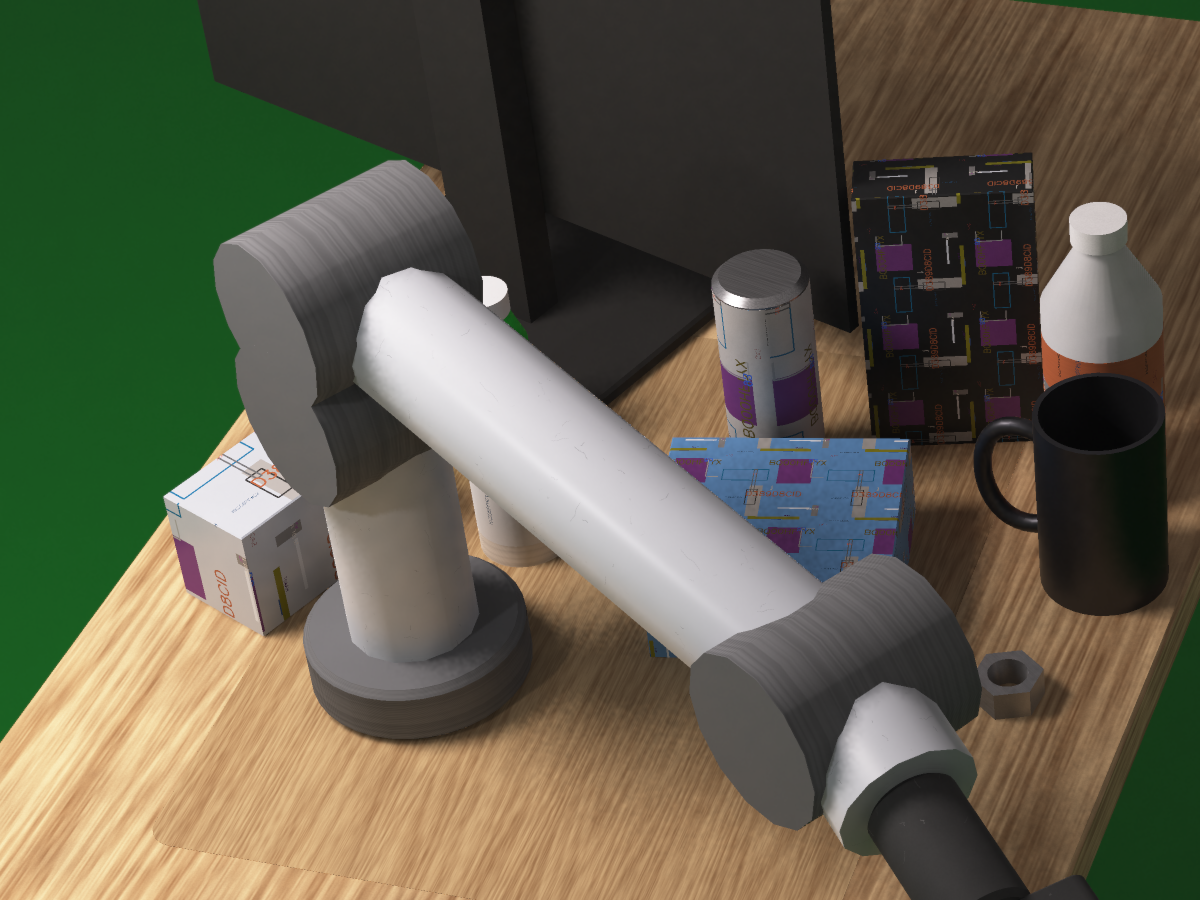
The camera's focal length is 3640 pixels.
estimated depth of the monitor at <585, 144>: 207 cm
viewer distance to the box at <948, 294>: 197 cm
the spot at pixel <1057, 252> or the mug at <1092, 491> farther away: the spot at pixel <1057, 252>
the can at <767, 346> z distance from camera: 196 cm
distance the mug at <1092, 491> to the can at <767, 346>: 20 cm
